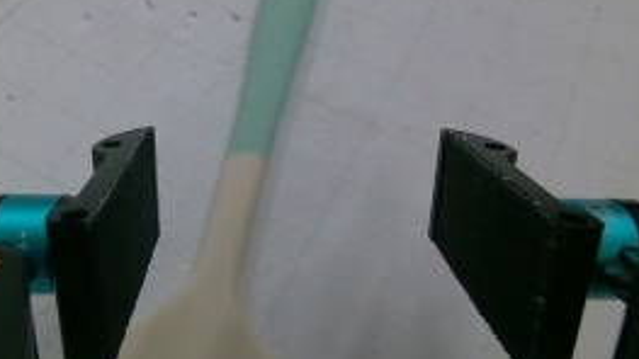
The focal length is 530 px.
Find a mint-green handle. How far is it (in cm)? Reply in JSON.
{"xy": [278, 25], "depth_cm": 17.1}
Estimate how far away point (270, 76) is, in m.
0.160
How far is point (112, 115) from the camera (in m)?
0.156
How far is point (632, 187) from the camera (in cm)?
13.9
